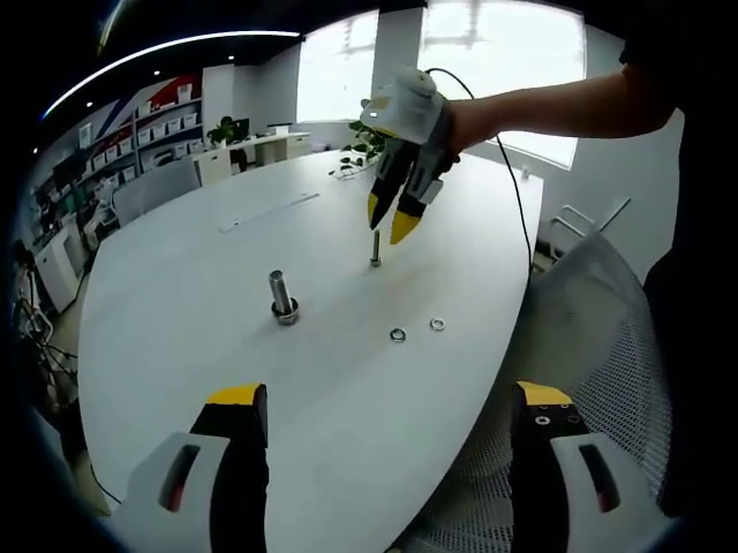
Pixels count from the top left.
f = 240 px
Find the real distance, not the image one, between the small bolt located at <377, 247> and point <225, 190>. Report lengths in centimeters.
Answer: Approx. 72.5 cm
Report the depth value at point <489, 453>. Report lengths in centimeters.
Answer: Approx. 16.5 cm
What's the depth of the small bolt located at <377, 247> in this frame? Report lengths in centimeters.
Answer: Approx. 36.8 cm
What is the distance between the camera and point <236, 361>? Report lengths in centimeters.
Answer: Approx. 22.8 cm
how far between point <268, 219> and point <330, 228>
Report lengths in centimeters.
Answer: Approx. 16.8 cm
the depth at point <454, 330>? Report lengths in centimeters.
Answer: Approx. 29.0 cm
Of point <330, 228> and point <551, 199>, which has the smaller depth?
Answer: Point <330, 228>
